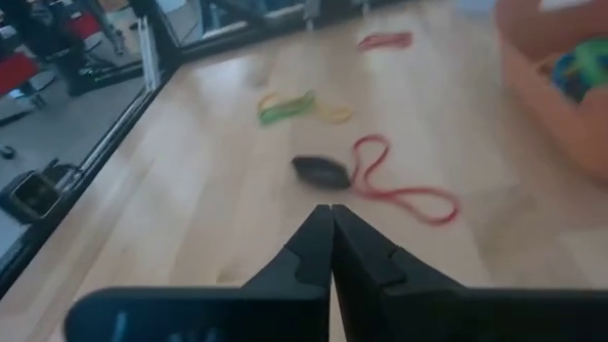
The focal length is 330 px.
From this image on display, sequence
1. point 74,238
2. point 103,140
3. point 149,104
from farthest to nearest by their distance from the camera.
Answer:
point 149,104 > point 103,140 > point 74,238

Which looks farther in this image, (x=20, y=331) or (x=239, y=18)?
(x=239, y=18)

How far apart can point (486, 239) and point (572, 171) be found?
0.09 meters

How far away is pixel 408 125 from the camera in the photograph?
33.6 centimetres

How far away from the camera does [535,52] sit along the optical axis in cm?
33.8

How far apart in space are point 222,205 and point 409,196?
17.2 centimetres

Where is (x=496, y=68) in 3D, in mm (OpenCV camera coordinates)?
(212, -113, 369)

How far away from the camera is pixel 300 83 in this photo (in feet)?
1.57

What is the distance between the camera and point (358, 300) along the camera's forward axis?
76 mm

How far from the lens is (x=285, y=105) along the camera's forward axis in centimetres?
44.1

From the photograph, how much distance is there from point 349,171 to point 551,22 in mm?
241

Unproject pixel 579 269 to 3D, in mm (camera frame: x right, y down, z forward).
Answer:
(156, 56, 190)

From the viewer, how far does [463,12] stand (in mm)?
507

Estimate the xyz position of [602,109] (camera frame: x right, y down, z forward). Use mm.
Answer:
(167, -35, 190)

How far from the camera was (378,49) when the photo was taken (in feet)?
1.63

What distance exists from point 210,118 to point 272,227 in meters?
0.26

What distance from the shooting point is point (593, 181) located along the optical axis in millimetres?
231

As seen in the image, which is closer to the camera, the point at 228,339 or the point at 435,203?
the point at 228,339

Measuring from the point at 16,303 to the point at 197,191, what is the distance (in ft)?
0.62

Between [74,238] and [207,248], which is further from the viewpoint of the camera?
[74,238]

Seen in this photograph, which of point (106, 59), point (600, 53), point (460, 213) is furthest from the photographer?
point (106, 59)

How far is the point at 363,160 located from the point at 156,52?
558 mm

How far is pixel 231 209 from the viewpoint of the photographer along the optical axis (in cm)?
31.3
